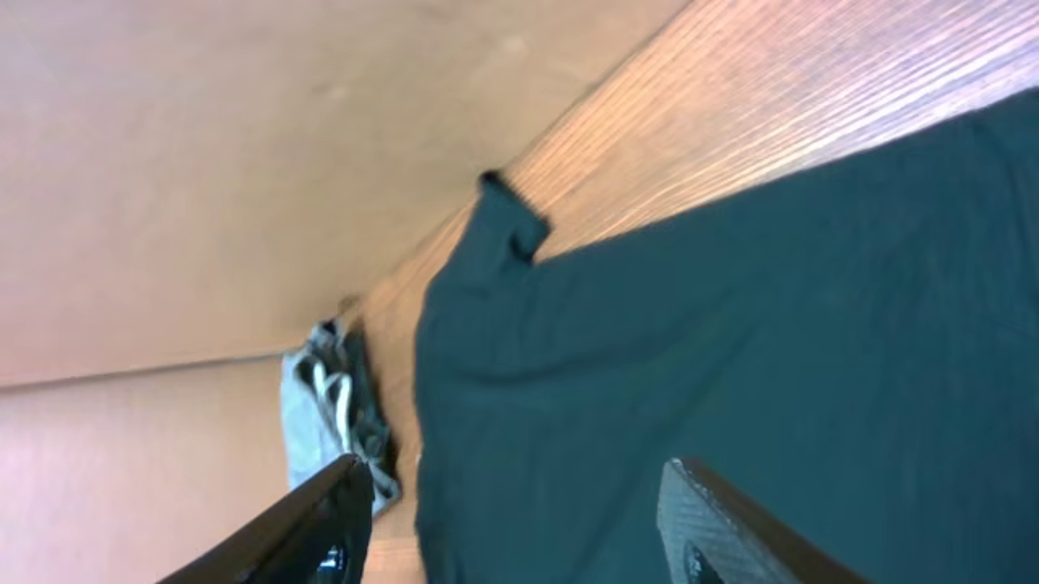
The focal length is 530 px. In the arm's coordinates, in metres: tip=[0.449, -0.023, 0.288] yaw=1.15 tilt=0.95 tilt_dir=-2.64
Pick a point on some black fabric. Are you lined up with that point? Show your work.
Black fabric: at (788, 338)
Going straight down, the gripper lands at: (916, 384)
Gap right in the image ≈ -0.070 m
Gap up in the image ≈ 0.026 m
Image right, in the arm's axes = (cos(yaw), sin(yaw)) = (cos(1.15), sin(1.15)) = (0.408, 0.913)
Image up, in the arm's axes = (-sin(yaw), cos(yaw)) = (-0.913, 0.408)
Move = gap right × image right + gap up × image up = -0.070 × (0.408, 0.913) + 0.026 × (-0.913, 0.408) = (-0.052, -0.053) m
Target = tip + move = (0.449, -0.023) + (-0.052, -0.053) = (0.397, -0.076) m
Length of the move = √((-0.052)² + (-0.053)²) = 0.074 m
Lined up (within 0.02 m)? 0.074 ≥ 0.02, so no
